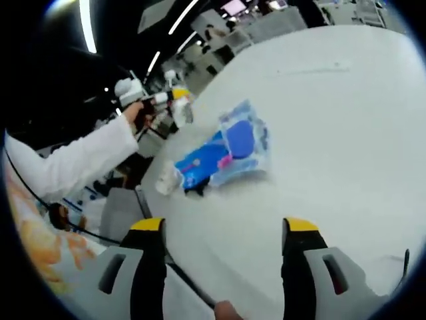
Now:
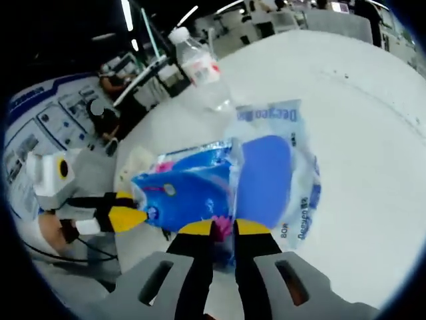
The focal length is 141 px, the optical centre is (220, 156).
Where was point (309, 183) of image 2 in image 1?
[261, 130]
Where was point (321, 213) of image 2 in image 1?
[273, 139]
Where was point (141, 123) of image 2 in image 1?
[154, 158]
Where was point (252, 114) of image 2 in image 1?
[227, 117]
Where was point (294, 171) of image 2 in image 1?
[253, 129]
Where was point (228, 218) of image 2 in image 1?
[227, 154]
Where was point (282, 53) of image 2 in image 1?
[239, 74]
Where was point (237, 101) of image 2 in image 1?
[217, 114]
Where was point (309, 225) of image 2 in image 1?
[267, 145]
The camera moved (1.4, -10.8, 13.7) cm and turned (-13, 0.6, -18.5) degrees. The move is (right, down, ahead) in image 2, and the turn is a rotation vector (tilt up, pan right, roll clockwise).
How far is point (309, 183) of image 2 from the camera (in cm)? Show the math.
Match in image 1: (261, 130)
Lens distortion: too large to triangulate
Depth by eye ~ 11.7 cm
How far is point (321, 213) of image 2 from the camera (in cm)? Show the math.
Match in image 1: (273, 139)
Lens distortion: too large to triangulate
Depth by eye ~ 10.1 cm
